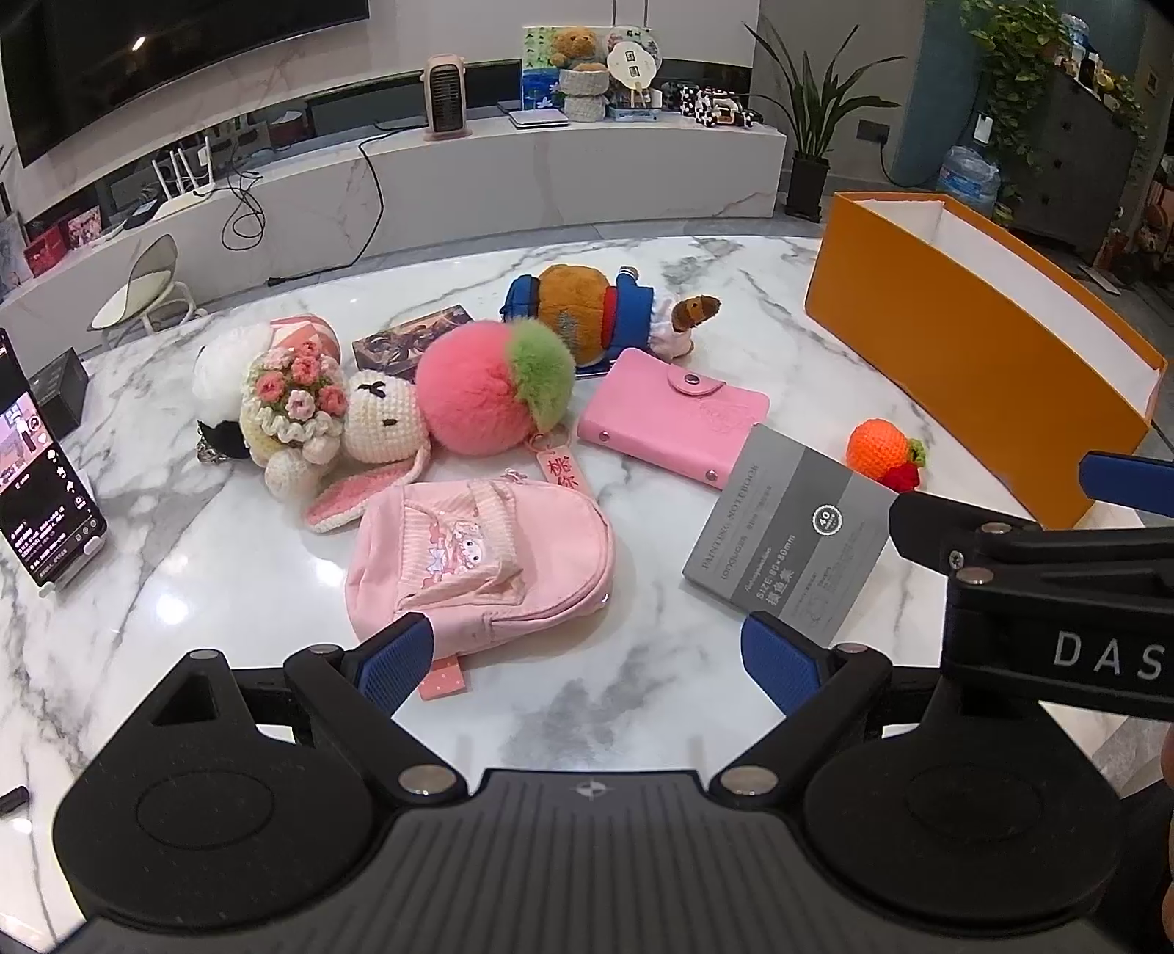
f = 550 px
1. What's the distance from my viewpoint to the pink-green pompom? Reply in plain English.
Estimated at 28.2 cm.
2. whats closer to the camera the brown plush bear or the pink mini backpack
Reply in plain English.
I'd say the pink mini backpack.
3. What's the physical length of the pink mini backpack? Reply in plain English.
Best guess, 12.0 cm.
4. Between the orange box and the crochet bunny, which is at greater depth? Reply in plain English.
The orange box is further away.
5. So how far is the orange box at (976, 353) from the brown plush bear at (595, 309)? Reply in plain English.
I get 27.1 cm.
